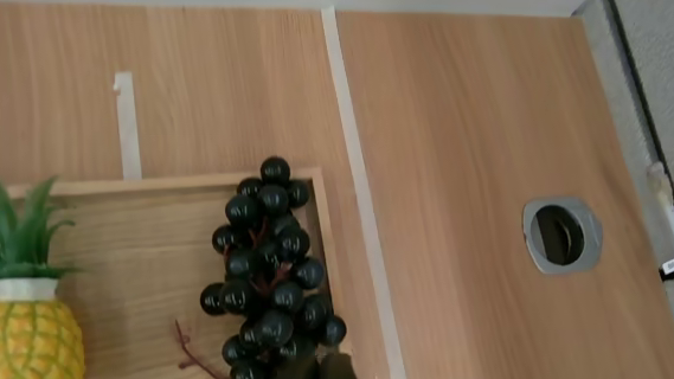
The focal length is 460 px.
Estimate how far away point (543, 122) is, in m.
0.427
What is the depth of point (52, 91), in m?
0.320
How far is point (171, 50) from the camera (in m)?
0.349
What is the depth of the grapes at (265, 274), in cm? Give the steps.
Actual size ≈ 7.3 cm
Endpoints: (202, 292), (319, 260)
Size in pixels = √((319 - 202)² + (292 - 260)²) = 121 px
Distance = focal length × actual size / size in pixels = 460 × 7.3 / 121 = 27.8 cm
